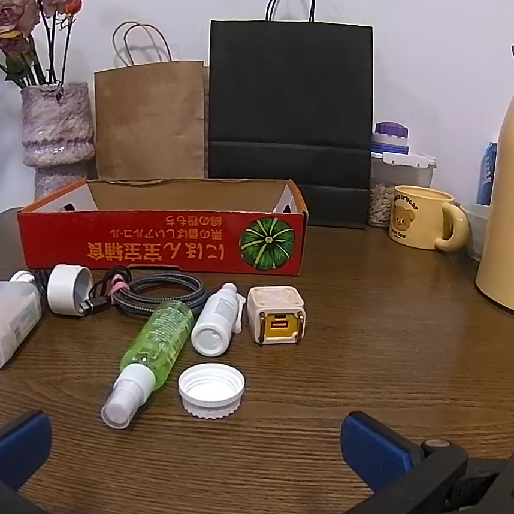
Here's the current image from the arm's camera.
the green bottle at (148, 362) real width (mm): 32
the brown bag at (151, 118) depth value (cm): 71.9
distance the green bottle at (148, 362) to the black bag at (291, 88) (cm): 52.7
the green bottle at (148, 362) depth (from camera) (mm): 285
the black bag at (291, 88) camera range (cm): 61.5
